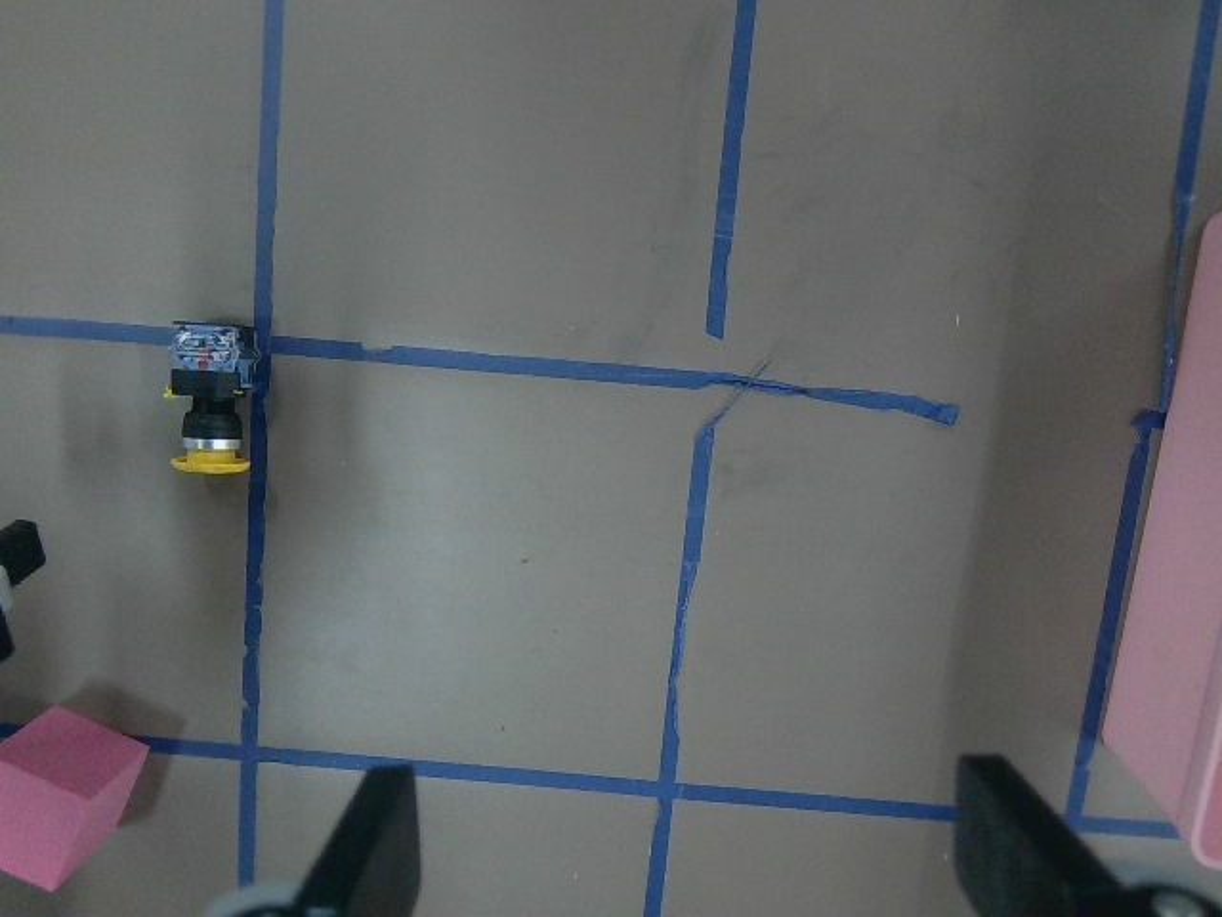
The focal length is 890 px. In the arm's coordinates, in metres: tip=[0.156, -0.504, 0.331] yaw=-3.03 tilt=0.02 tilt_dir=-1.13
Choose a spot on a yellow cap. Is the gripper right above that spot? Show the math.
Yellow cap: pixel (201, 459)
Spot straight below the gripper: (646, 516)
Gap right in the picture ≈ -0.230 m
Gap up in the picture ≈ 0.040 m
Picture right, in the arm's axes = (cos(yaw), sin(yaw)) = (cos(-3.03), sin(-3.03)) = (-0.994, -0.111)
Picture up, in the arm's axes = (-sin(yaw), cos(yaw)) = (0.111, -0.994)
Move = gap right × picture right + gap up × picture up = -0.230 × (-0.994, -0.111) + 0.040 × (0.111, -0.994) = (0.233, -0.014) m
Target = tip + move = (0.156, -0.504) + (0.233, -0.014) = (0.389, -0.518) m
Length of the move = √(0.233² + (-0.014)²) = 0.233 m
Lined up (within 0.02 m)? 0.233 ≥ 0.02, so no
